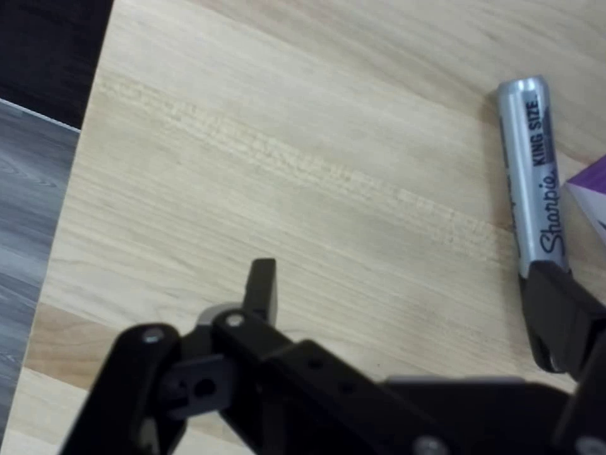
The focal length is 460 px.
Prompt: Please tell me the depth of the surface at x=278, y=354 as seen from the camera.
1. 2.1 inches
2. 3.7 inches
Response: 2. 3.7 inches

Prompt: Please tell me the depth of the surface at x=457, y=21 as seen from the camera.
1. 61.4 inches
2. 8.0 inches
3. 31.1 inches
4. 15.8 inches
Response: 2. 8.0 inches

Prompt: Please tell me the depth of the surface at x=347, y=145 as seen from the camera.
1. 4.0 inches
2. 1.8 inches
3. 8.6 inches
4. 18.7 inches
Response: 3. 8.6 inches

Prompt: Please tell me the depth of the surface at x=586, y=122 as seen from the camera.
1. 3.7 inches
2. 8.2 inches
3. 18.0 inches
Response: 2. 8.2 inches

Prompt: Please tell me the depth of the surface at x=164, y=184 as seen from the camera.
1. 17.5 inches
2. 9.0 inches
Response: 2. 9.0 inches

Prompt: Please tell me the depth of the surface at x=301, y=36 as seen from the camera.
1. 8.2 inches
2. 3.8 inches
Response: 1. 8.2 inches

